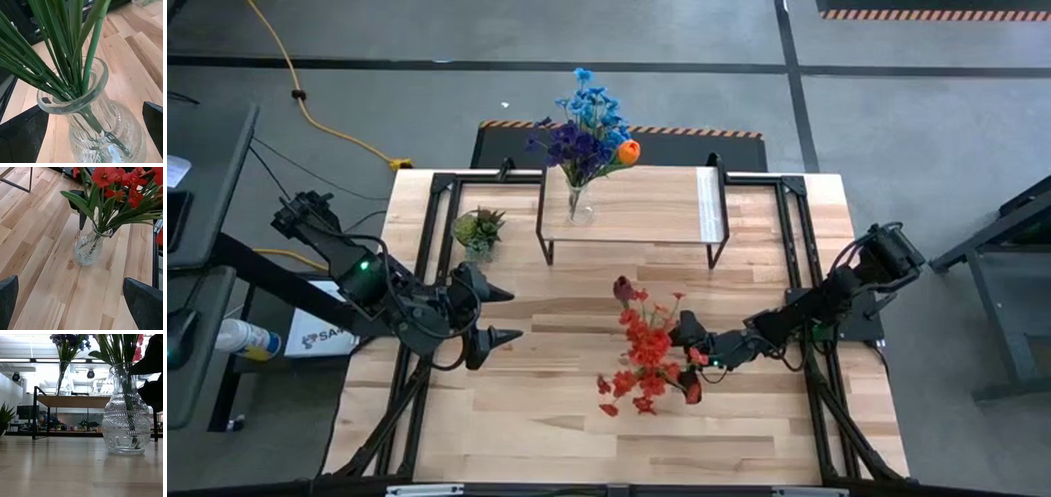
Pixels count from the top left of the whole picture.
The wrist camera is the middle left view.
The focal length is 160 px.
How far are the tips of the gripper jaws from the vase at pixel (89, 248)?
approximately 326 millimetres

